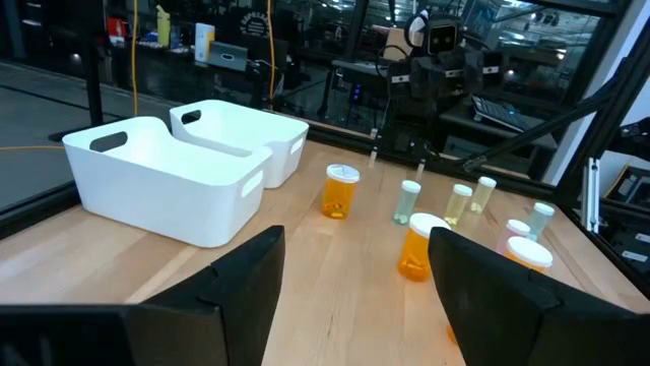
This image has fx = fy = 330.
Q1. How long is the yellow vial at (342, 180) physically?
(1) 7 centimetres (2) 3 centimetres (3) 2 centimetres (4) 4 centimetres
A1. (1) 7 centimetres

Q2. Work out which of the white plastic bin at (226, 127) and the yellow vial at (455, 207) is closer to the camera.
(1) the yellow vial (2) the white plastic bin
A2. (1) the yellow vial

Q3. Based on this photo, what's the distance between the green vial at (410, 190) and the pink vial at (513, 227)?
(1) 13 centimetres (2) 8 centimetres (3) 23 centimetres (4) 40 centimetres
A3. (1) 13 centimetres

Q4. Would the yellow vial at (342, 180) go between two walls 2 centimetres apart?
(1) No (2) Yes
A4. (1) No

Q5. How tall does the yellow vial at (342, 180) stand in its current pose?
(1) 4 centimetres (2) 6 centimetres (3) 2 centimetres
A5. (2) 6 centimetres

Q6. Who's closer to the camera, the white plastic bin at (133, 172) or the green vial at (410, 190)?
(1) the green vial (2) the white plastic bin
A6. (2) the white plastic bin

